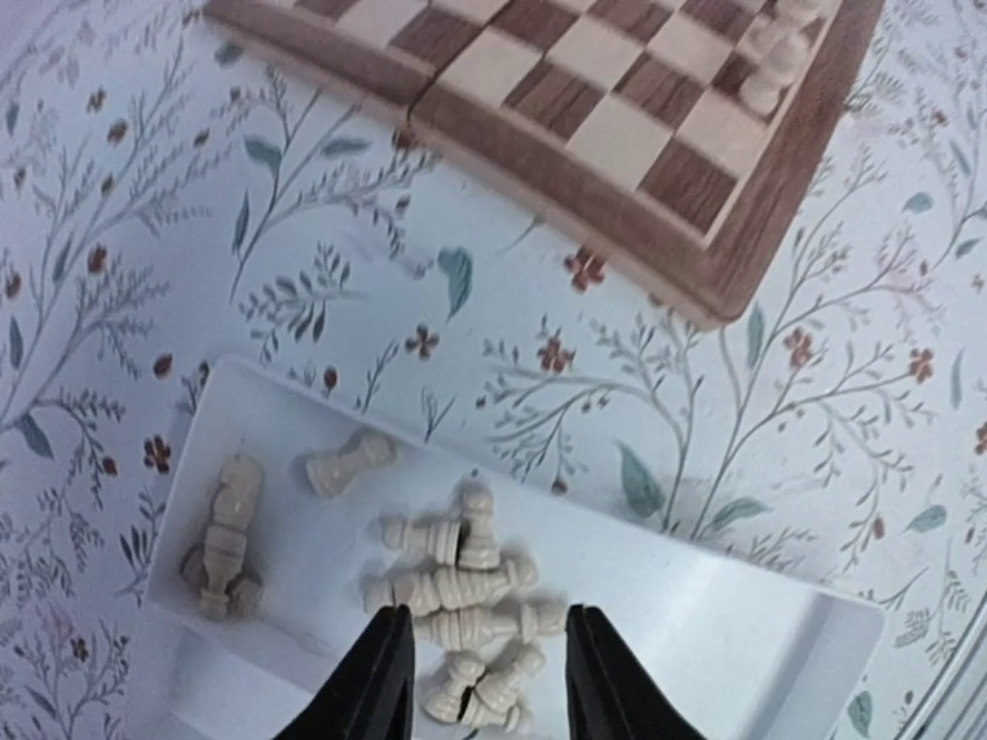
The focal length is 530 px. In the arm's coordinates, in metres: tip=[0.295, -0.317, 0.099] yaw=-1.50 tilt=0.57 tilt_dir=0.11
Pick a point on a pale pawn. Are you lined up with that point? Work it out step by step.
Pale pawn: pixel (437, 538)
Where the gripper would land: (497, 539)
Gap right in the image ≈ -0.021 m
Gap up in the image ≈ 0.000 m
Image right, in the arm's axes = (cos(yaw), sin(yaw)) = (cos(-1.50), sin(-1.50)) = (0.071, -0.997)
Image up, in the arm's axes = (-sin(yaw), cos(yaw)) = (0.997, 0.071)
Move = gap right × image right + gap up × image up = -0.021 × (0.071, -0.997) + 0.000 × (0.997, 0.071) = (-0.001, 0.021) m
Goal = tip + move = (0.295, -0.317) + (-0.001, 0.021) = (0.294, -0.296) m
Distance to move = √((-0.001)² + 0.021²) = 0.021 m
Lined up (within 0.02 m)? 0.021 ≥ 0.02, so no
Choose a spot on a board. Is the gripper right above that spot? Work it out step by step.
Board: pixel (597, 108)
Where the gripper would land: (497, 539)
Gap right in the image ≈ 0.038 m
Gap up in the image ≈ 0.157 m
Image right, in the arm's axes = (cos(yaw), sin(yaw)) = (cos(-1.50), sin(-1.50)) = (0.071, -0.997)
Image up, in the arm's axes = (-sin(yaw), cos(yaw)) = (0.997, 0.071)
Move = gap right × image right + gap up × image up = 0.038 × (0.071, -0.997) + 0.157 × (0.997, 0.071) = (0.159, -0.027) m
Goal = tip + move = (0.295, -0.317) + (0.159, -0.027) = (0.454, -0.344) m
Distance to move = √(0.159² + (-0.027)²) = 0.161 m
Lined up (within 0.02 m)? 0.161 ≥ 0.02, so no
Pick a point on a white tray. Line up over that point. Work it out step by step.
White tray: pixel (759, 654)
Where the gripper would land: (497, 539)
Gap right in the image ≈ 0.109 m
Gap up in the image ≈ -0.059 m
Image right, in the arm's axes = (cos(yaw), sin(yaw)) = (cos(-1.50), sin(-1.50)) = (0.071, -0.997)
Image up, in the arm's axes = (-sin(yaw), cos(yaw)) = (0.997, 0.071)
Move = gap right × image right + gap up × image up = 0.109 × (0.071, -0.997) + (-0.059) × (0.997, 0.071) = (-0.051, -0.113) m
Goal = tip + move = (0.295, -0.317) + (-0.051, -0.113) = (0.244, -0.430) m
Distance to move = √((-0.051)² + (-0.113)²) = 0.124 m
Already lined up (within 0.02 m)? 0.124 ≥ 0.02, so no
